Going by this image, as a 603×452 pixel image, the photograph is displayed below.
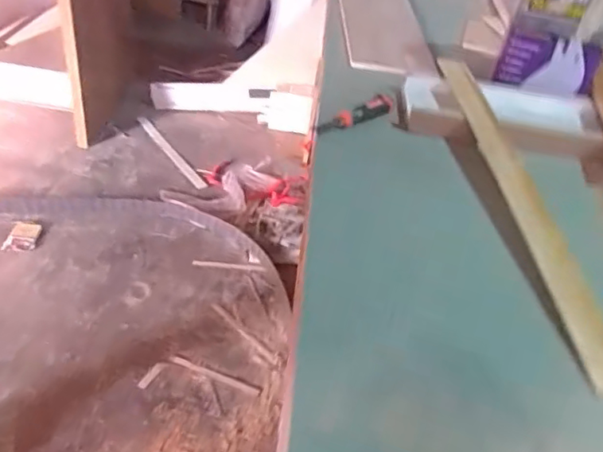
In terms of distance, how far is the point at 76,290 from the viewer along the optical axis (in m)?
1.646

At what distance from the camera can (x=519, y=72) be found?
106.6cm

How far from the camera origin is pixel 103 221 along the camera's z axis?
187.9 centimetres

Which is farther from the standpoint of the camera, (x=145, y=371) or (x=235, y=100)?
(x=235, y=100)

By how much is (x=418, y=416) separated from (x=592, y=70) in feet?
2.597

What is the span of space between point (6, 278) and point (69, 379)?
0.433 meters

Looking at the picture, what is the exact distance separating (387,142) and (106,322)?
104.6cm

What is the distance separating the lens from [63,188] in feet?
6.579

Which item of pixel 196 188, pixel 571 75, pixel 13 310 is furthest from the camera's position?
pixel 196 188

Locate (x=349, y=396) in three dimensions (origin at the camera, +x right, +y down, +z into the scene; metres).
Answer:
(0.044, 0.158, 0.529)

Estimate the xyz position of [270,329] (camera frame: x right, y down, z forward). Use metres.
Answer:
(-0.090, 0.294, 1.633)

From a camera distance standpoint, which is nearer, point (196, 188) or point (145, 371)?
point (145, 371)

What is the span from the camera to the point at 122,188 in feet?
6.703

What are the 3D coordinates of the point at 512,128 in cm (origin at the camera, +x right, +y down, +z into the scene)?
(34.2, -15.8, 92.8)

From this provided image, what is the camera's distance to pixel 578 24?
0.970 metres

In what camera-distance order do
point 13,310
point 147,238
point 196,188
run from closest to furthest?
point 13,310 → point 147,238 → point 196,188

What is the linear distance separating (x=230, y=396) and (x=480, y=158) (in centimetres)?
91.6

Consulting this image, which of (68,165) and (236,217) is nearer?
(236,217)

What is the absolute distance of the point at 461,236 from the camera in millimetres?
715

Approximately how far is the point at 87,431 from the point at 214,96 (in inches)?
61.60

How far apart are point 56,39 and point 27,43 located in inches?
4.51

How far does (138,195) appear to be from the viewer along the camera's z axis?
1.982 metres

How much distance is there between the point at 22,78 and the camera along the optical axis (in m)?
2.159
